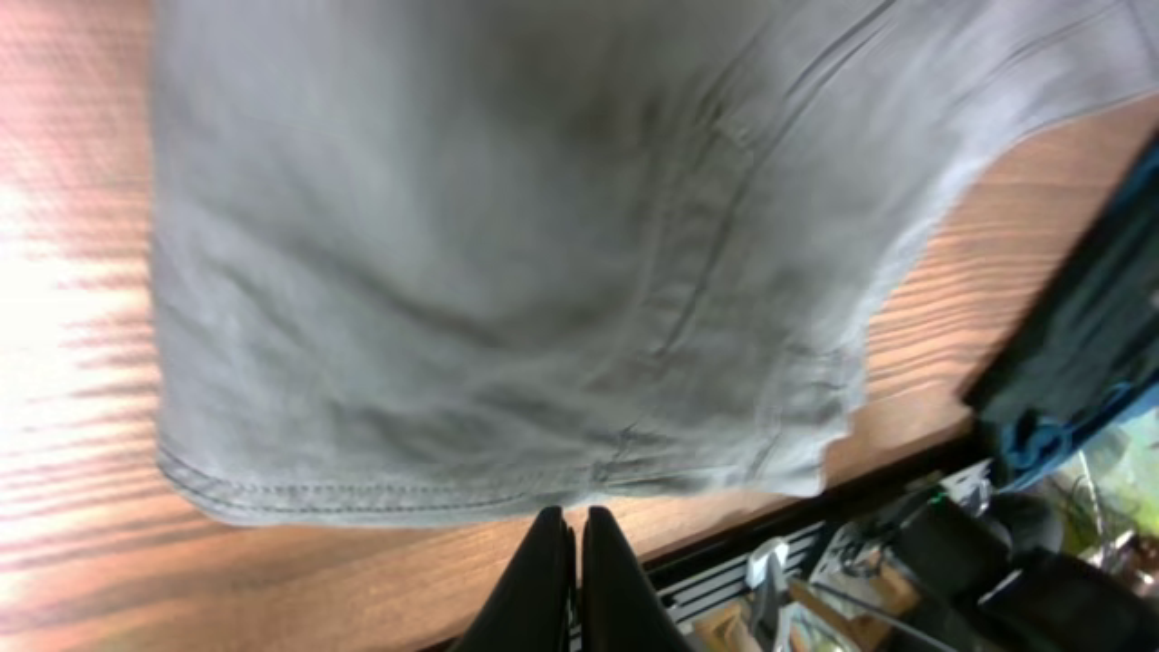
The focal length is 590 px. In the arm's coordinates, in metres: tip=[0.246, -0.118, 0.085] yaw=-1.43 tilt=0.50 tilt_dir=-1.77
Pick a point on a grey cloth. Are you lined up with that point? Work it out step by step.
Grey cloth: pixel (549, 218)
Spot straight below the gripper: (438, 297)
Error right in the picture ≈ 0.033 m
Error up in the picture ≈ 0.014 m
Picture right, in the arm's axes = (cos(yaw), sin(yaw)) = (cos(-1.43), sin(-1.43)) = (0.140, -0.990)
Picture up, in the arm's axes = (-sin(yaw), cos(yaw)) = (0.990, 0.140)
Move = error right * picture right + error up * picture up = 0.033 * (0.140, -0.990) + 0.014 * (0.990, 0.140) = (0.018, -0.031) m
New position = tip + move = (0.246, -0.118) + (0.018, -0.031) = (0.264, -0.149) m
Distance to move = sqrt(0.018^2 + (-0.031)^2) = 0.036 m
Lined up (within 0.02 m)? 0.036 >= 0.02, so no
